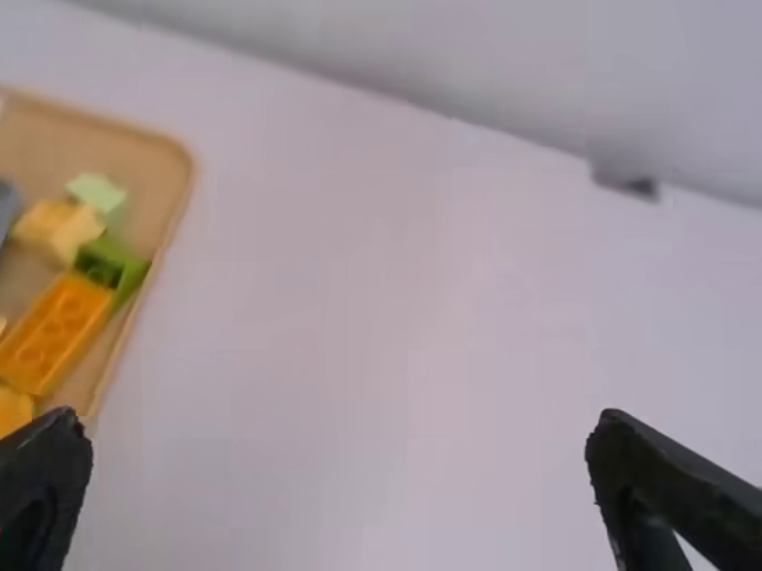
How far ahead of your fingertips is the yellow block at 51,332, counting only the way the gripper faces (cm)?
16.6 cm ahead.
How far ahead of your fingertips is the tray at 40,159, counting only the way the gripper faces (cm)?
28.3 cm ahead.
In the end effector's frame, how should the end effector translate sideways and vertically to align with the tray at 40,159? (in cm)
Go 19.8 cm left and 3.6 cm down.
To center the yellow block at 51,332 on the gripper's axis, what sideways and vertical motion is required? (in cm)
You'd move 15.0 cm left and 9.5 cm down.
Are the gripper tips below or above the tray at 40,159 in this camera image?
In the camera image, the gripper tips are below the tray at 40,159.
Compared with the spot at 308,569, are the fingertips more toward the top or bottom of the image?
The fingertips are nearer the top of the image than the spot at 308,569.
